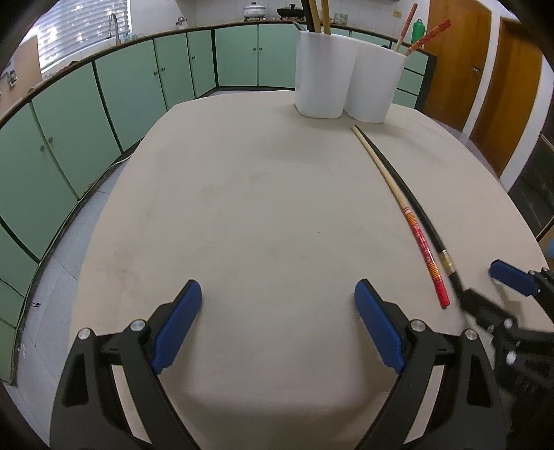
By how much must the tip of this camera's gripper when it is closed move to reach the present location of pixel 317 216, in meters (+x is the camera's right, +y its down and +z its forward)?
(0.028, -0.043, 0.019)

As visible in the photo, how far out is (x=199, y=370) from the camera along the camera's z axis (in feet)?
0.281

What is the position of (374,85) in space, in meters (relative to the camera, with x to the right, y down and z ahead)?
(0.127, -0.189, 0.217)

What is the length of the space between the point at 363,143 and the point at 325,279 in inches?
6.88

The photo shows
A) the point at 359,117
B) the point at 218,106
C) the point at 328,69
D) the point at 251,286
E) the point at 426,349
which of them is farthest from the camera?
the point at 218,106

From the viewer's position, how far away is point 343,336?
99 millimetres

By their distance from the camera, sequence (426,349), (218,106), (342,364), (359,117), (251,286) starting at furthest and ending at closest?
(218,106)
(359,117)
(251,286)
(342,364)
(426,349)

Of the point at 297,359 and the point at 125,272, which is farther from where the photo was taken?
the point at 125,272

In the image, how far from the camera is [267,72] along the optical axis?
1.651 meters

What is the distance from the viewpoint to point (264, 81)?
174.1 centimetres

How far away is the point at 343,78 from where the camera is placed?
0.687ft

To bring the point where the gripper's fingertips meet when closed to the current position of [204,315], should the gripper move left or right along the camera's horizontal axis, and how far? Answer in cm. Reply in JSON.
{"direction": "left", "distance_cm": 4.0}

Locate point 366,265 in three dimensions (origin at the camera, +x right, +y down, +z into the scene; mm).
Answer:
(56, 24, 126)

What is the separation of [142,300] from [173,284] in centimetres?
2.5

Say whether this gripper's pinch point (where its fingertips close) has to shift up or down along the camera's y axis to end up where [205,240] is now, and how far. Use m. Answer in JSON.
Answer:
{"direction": "up", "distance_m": 0.026}

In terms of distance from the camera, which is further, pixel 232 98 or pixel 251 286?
pixel 232 98

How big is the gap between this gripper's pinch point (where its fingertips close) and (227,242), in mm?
42

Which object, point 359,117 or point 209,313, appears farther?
point 359,117

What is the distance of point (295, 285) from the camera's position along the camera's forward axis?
0.118 meters

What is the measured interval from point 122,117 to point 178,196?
1.322 metres

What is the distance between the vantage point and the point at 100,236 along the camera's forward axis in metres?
0.135

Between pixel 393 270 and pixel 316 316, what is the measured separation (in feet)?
0.199

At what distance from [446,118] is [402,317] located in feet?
10.017

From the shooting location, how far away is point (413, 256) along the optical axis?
12.9 cm

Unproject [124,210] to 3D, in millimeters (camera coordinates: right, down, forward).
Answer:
(-136, -15, 153)

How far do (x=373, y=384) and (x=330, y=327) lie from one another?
0.138 ft

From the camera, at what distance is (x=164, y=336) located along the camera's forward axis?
0.067m
